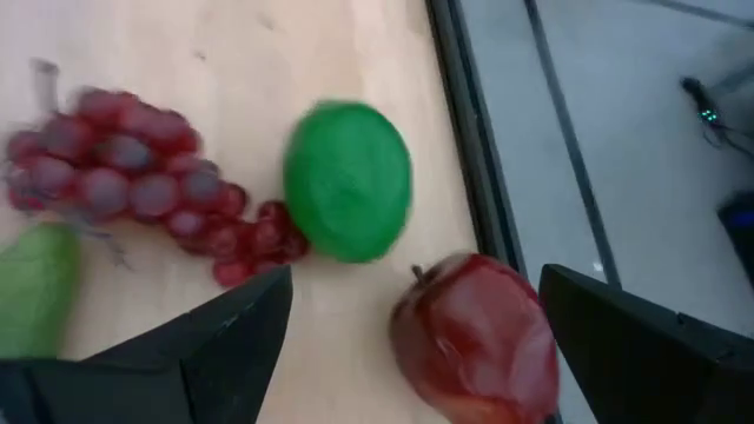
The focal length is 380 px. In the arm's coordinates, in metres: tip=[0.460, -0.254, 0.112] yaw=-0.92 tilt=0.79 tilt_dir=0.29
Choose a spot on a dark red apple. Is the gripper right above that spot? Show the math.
Dark red apple: pixel (473, 340)
Spot straight below the gripper: (328, 316)
Offset right in the picture ≈ 0.050 m
Offset up in the picture ≈ -0.014 m
Picture right, in the arm's axes = (cos(yaw), sin(yaw)) = (cos(-0.92), sin(-0.92)) = (0.606, -0.796)
Picture up, in the arm's axes = (-sin(yaw), cos(yaw)) = (0.796, 0.606)
Move = offset right × picture right + offset up × picture up = 0.050 × (0.606, -0.796) + (-0.014) × (0.796, 0.606) = (0.019, -0.048) m
New position = tip + move = (0.460, -0.254) + (0.019, -0.048) = (0.479, -0.302) m
Distance to move = √(0.019² + (-0.048)²) = 0.052 m
Lined up (within 0.02 m)? 0.052 ≥ 0.02, so no
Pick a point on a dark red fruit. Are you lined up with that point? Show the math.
Dark red fruit: pixel (153, 194)
Spot straight below the gripper: (328, 316)
Offset right in the picture ≈ -0.086 m
Offset up in the picture ≈ 0.042 m
Picture right, in the arm's axes = (cos(yaw), sin(yaw)) = (cos(-0.92), sin(-0.92)) = (0.606, -0.796)
Picture up, in the arm's axes = (-sin(yaw), cos(yaw)) = (0.796, 0.606)
Move = offset right × picture right + offset up × picture up = -0.086 × (0.606, -0.796) + 0.042 × (0.796, 0.606) = (-0.019, 0.094) m
New position = tip + move = (0.460, -0.254) + (-0.019, 0.094) = (0.441, -0.160) m
Distance to move = √((-0.019)² + 0.094²) = 0.096 m
Lined up (within 0.02 m)? 0.096 ≥ 0.02, so no
